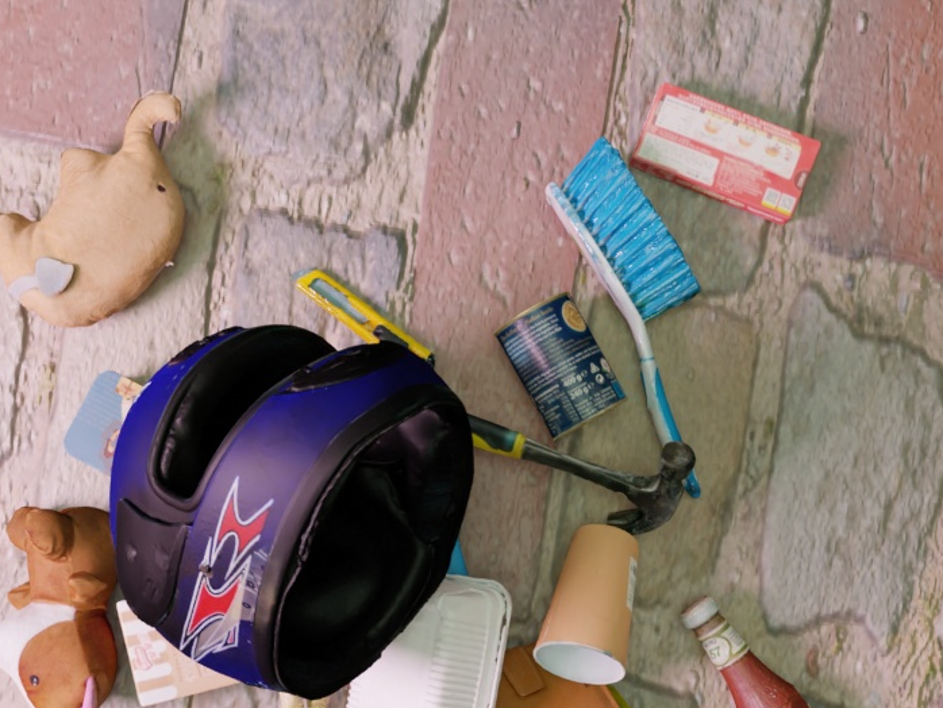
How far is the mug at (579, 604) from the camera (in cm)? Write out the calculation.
Opposite edges: (602, 523), (575, 682)
Real span across the view ≈ 13.8 cm
Span in pixels = √((602 - 575)² + (682 - 523)²) = 161 px
Focal length ≈ 1240 px
Depth = focal length · real span / span in pixels = 1240 · 13.8 / 161 = 106.3 cm
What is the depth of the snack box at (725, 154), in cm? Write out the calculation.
Opposite edges: (644, 119), (806, 182)
Real span across the view ≈ 15.6 cm
Span in pixels = √((806 - 644)² + (182 - 119)²) = 174 px
Depth = focal length · real span / span in pixels = 1240 · 15.6 / 174 = 111.2 cm
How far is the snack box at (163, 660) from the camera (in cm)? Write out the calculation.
Opposite edges: (116, 602), (233, 684)
Real span across the view ≈ 12.6 cm
Span in pixels = √((233 - 116)² + (684 - 602)²) = 143 px
Depth = focal length · real span / span in pixels = 1240 · 12.6 / 143 = 109.3 cm
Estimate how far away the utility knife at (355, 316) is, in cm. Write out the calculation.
Opposite edges: (309, 270), (434, 365)
Real span across the view ≈ 14.2 cm
Span in pixels = √((434 - 309)² + (365 - 270)²) = 157 px
Depth = focal length · real span / span in pixels = 1240 · 14.2 / 157 = 112.2 cm
